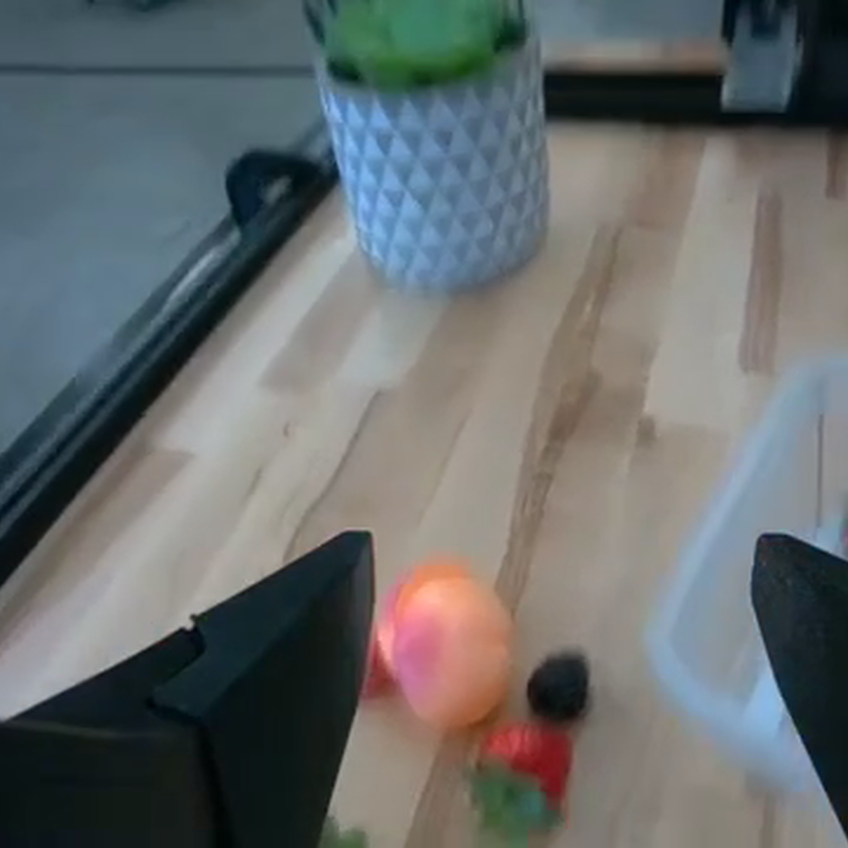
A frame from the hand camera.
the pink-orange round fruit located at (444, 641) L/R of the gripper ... Left.
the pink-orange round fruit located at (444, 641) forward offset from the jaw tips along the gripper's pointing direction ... 14.5 cm.
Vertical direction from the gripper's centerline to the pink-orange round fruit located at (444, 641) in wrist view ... Down.
